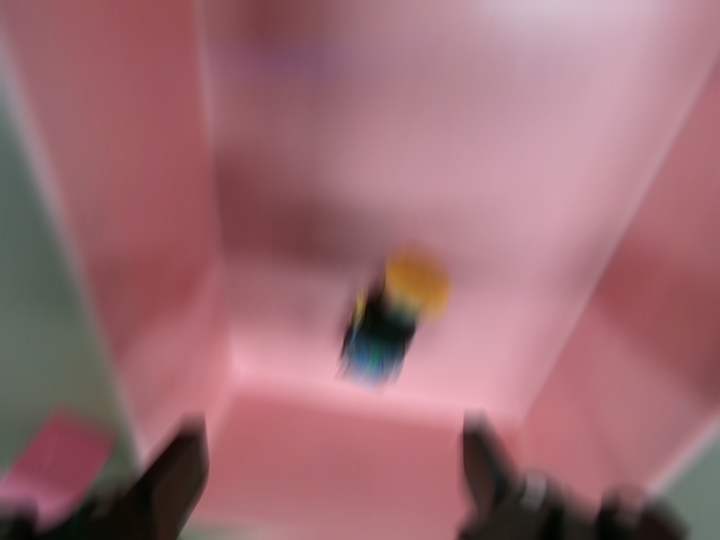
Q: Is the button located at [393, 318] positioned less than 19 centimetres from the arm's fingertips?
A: Yes
